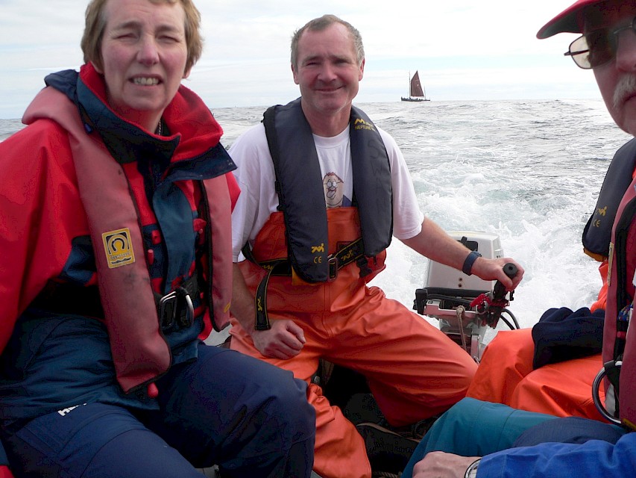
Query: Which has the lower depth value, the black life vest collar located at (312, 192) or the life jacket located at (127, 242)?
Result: the life jacket
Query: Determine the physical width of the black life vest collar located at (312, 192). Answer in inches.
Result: 10.6 inches
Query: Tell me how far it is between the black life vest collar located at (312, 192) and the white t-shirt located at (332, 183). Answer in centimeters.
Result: 10.0 centimeters
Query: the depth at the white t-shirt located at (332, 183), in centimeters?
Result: 212.4 centimeters
